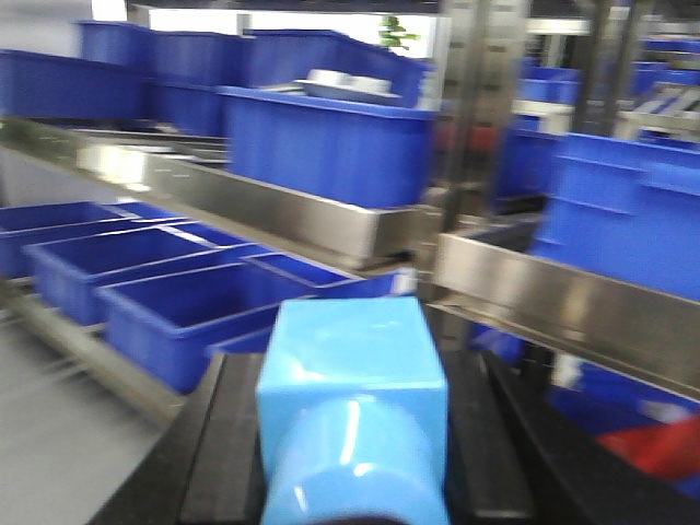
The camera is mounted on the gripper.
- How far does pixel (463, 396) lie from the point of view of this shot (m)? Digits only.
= 0.101
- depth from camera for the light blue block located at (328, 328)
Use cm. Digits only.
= 10.7
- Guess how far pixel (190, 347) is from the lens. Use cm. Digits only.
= 125.3
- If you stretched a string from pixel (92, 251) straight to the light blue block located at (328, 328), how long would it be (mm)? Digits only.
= 1818
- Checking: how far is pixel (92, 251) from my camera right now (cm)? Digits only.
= 173.4
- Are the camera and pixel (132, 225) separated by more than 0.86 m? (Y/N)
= Y.
